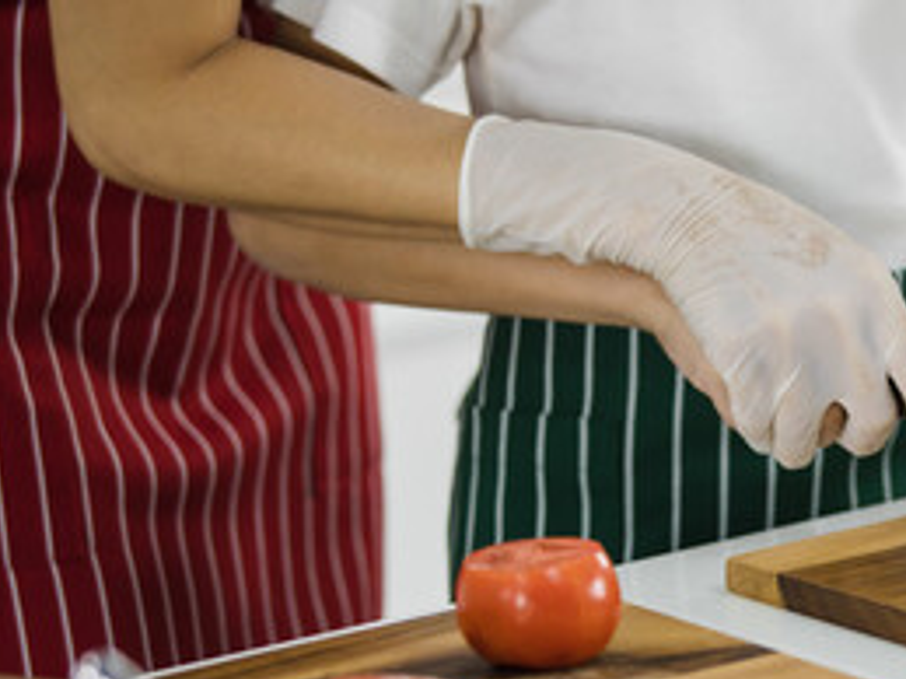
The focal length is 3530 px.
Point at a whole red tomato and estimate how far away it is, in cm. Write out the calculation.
Location: (540, 603)
Opposite edges: (459, 607), (617, 596)
Size in pixels = √((617 − 459)² + (607 − 596)²) = 158 px
Physical size ≈ 5.9 cm
Distance = focal length × physical size ÷ size in pixels = 3530 × 5.9 ÷ 158 = 131.8 cm
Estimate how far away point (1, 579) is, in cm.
172.9
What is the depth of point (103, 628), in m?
1.747
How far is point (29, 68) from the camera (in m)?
1.710
